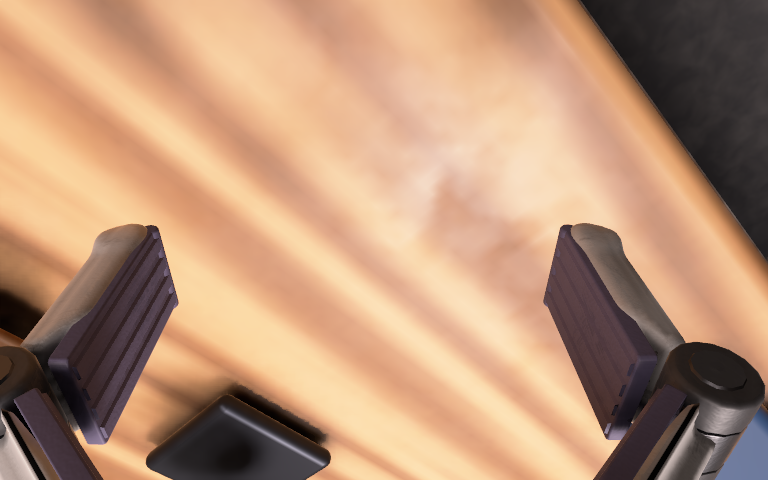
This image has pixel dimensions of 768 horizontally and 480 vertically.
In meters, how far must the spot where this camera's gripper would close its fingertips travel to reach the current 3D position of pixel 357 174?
0.07

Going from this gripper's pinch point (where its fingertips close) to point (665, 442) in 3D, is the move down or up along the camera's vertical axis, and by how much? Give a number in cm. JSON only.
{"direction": "down", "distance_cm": 2.5}

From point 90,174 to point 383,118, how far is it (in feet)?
0.35

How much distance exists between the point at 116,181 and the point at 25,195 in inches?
1.40

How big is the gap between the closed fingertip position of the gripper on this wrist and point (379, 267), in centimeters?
8.4

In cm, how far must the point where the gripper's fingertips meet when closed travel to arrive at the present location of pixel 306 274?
8.9

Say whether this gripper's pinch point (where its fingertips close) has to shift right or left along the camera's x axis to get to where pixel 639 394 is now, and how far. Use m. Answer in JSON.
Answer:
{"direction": "right", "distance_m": 0.053}

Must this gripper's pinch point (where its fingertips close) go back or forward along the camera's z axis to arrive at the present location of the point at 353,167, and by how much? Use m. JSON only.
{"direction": "forward", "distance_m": 0.058}

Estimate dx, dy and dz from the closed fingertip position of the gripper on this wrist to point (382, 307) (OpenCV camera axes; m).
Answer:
(0.005, 0.024, 0.096)

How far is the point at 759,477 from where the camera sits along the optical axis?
0.904 ft

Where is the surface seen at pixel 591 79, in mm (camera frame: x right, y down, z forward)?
(69, -53, 177)

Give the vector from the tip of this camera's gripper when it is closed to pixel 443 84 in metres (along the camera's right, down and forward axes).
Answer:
(0.025, -0.057, 0.041)

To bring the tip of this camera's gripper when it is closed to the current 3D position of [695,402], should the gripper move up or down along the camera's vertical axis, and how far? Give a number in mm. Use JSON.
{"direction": "down", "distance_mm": 21}

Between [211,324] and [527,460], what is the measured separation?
0.618 feet

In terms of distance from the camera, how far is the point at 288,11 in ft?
0.54

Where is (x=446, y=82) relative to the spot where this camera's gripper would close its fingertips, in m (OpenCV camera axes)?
(0.026, -0.058, 0.041)

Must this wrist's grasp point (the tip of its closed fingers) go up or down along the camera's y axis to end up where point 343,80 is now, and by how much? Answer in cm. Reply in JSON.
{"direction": "up", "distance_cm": 5.8}

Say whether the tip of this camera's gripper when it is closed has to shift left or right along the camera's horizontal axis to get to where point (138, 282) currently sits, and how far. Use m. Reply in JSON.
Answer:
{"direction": "left", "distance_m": 0.048}

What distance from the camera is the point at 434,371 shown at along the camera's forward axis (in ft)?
0.84

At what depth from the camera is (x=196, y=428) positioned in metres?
0.25
